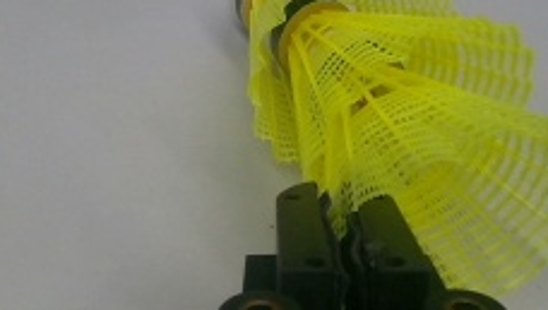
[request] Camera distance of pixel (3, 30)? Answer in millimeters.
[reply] approx. 183 mm
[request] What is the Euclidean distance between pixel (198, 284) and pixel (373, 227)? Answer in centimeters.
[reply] approx. 5.9 cm
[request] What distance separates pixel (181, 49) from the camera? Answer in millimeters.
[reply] approx. 186 mm
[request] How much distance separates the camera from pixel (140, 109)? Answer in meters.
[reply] approx. 0.165 m
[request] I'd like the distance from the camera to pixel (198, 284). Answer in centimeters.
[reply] approx. 12.7 cm
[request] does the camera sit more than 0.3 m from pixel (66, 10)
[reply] no
